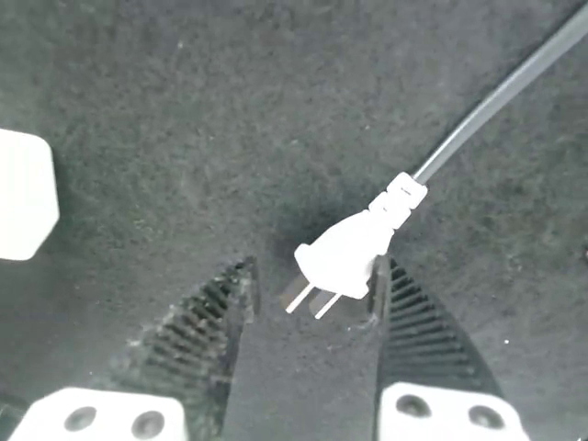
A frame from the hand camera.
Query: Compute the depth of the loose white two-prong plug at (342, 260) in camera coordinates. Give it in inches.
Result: 4.5 in or so.
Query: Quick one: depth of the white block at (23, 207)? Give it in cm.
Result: 10.6 cm.
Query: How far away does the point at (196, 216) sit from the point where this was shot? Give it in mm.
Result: 119 mm, roughly.
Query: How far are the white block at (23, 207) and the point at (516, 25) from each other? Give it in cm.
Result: 12.4 cm
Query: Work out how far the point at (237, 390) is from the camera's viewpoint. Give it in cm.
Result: It's 16.4 cm away.
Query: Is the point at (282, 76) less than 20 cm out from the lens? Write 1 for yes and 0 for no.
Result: 1
